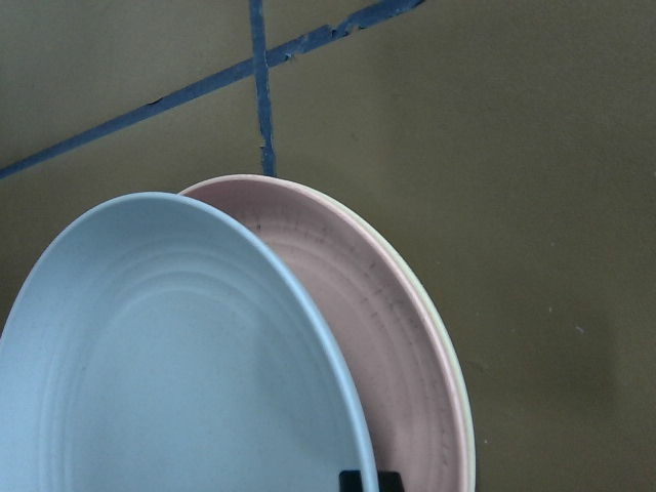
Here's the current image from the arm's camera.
**Question:** What distance is there between the spot at pixel (159, 199) and the spot at pixel (345, 469)?
(a) 73.3 centimetres
(b) 23.2 centimetres
(c) 41.2 centimetres
(d) 13.1 centimetres
**Answer:** (d)

**Question:** From where this photo was taken, how far away is the spot at pixel (159, 199)?
(a) 9.3 centimetres
(b) 4.3 centimetres
(c) 20.2 centimetres
(d) 2.0 centimetres
**Answer:** (c)

**Question:** Estimate the camera's range to the spot at pixel (345, 469).
(a) 9.8 centimetres
(b) 16.6 centimetres
(c) 28.2 centimetres
(d) 5.8 centimetres
**Answer:** (b)

**Question:** What's the distance from my viewpoint to the spot at pixel (574, 342)?
(a) 26.5 centimetres
(b) 60.7 centimetres
(c) 40.1 centimetres
(d) 17.5 centimetres
**Answer:** (d)

**Question:** Tell me how far into the scene the spot at pixel (198, 399) sits, measured from the camera.
(a) 46.5 centimetres
(b) 31.6 centimetres
(c) 21.4 centimetres
**Answer:** (c)

**Question:** Can you tell how far the spot at pixel (72, 473) is from the camera?
(a) 12.0 centimetres
(b) 51.2 centimetres
(c) 24.8 centimetres
**Answer:** (c)

**Question:** What's the camera depth reading for the spot at pixel (584, 299)?
(a) 11.3 centimetres
(b) 17.4 centimetres
**Answer:** (b)

